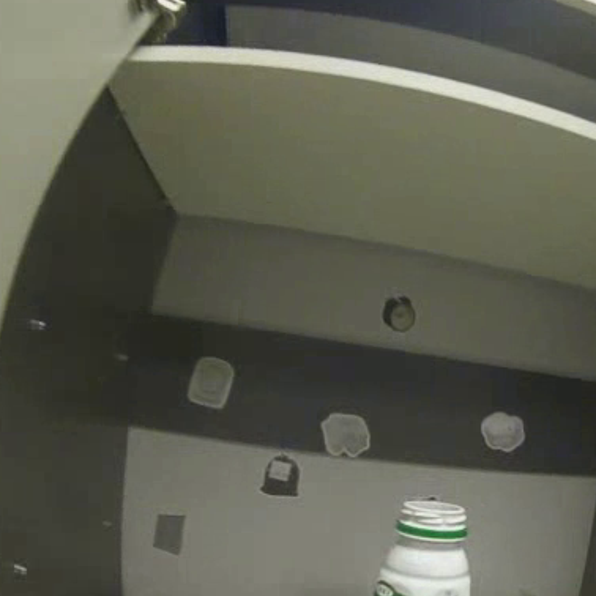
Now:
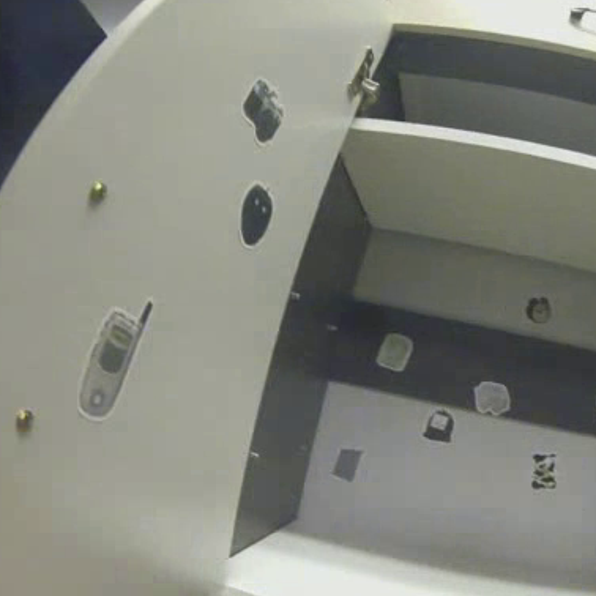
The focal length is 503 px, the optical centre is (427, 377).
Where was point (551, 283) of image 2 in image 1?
[412, 277]
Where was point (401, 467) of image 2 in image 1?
[238, 532]
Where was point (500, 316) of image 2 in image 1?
[351, 324]
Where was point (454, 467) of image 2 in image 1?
[306, 526]
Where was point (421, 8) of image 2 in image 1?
out of view
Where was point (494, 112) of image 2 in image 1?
[346, 57]
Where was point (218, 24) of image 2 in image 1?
out of view
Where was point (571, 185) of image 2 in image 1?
[456, 136]
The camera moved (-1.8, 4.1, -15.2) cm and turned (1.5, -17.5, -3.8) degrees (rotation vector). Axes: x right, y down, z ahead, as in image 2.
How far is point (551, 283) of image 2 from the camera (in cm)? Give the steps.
In image 1: (412, 277)
Lens distortion: too large to triangulate
Depth ≈ 61.3 cm
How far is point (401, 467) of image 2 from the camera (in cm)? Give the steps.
In image 1: (238, 532)
Lens distortion: too large to triangulate
Depth ≈ 59.9 cm
